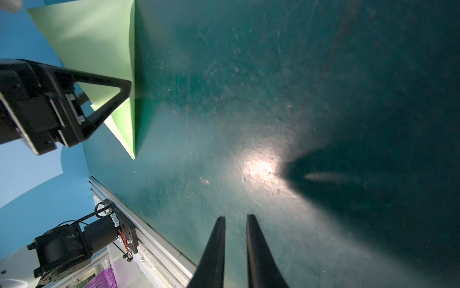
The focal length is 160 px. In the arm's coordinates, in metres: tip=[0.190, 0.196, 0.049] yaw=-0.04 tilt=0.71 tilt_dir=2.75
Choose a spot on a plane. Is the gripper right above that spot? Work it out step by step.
Plane: pixel (100, 49)
Where the gripper would land: (261, 194)
Gap right in the picture ≈ -0.216 m
Gap up in the picture ≈ 0.118 m
Picture right, in the arm's axes = (cos(yaw), sin(yaw)) = (cos(-0.04), sin(-0.04)) = (0.999, -0.040)
Picture up, in the arm's axes = (-sin(yaw), cos(yaw)) = (0.040, 0.999)
Move = gap right × picture right + gap up × picture up = -0.216 × (0.999, -0.040) + 0.118 × (0.040, 0.999) = (-0.211, 0.127) m
New position = tip + move = (0.190, 0.196) + (-0.211, 0.127) = (-0.021, 0.323) m
Distance to move = √((-0.211)² + 0.127²) = 0.246 m
Lined up (within 0.02 m)? 0.246 ≥ 0.02, so no
